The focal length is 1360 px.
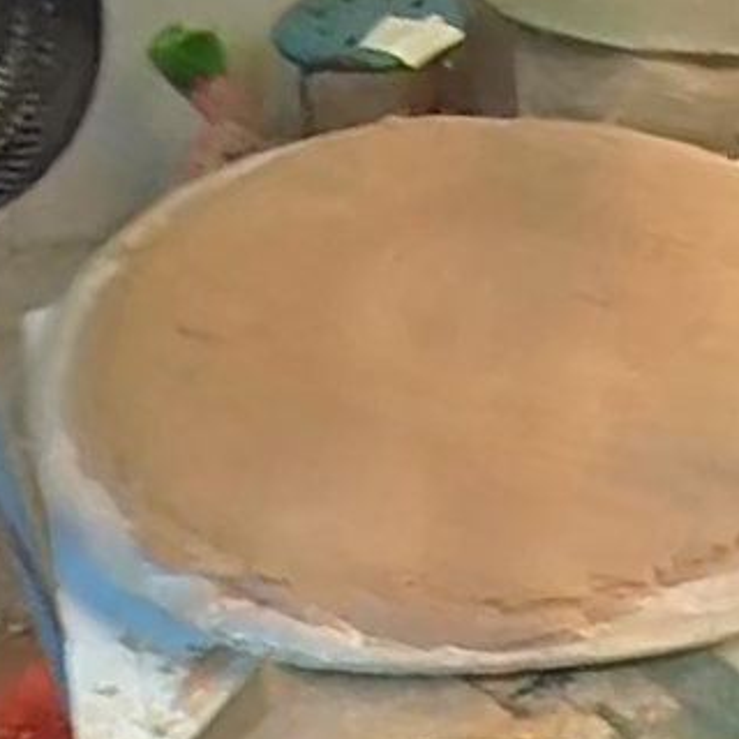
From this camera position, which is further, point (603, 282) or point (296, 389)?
point (603, 282)

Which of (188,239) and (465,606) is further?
(188,239)

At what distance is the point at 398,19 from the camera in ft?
7.34

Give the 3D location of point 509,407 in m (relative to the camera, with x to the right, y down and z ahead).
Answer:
(0.097, 0.027, 0.947)

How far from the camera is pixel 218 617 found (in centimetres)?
89.0

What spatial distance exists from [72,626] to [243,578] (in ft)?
0.42

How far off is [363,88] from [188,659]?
5.077ft

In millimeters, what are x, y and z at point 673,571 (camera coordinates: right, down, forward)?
(196, 131, 879)

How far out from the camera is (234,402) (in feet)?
3.30

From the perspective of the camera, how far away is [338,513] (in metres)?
0.93

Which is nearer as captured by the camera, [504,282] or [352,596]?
[352,596]

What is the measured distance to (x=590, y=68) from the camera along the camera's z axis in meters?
2.06

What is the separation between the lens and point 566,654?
0.85m

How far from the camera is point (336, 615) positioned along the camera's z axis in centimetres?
88.2

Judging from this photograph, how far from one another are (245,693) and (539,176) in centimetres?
59.0

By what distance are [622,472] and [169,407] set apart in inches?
13.08

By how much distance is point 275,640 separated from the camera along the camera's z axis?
2.862ft

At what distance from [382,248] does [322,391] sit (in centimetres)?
17.4

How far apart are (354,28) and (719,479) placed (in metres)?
1.50

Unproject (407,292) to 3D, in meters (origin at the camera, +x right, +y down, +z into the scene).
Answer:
(0.030, -0.062, 1.095)

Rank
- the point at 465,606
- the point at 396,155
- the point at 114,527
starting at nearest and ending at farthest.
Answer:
1. the point at 465,606
2. the point at 114,527
3. the point at 396,155

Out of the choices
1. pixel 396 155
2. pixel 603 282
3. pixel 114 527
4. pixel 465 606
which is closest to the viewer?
pixel 465 606

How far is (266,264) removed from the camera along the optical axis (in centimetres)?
116.1
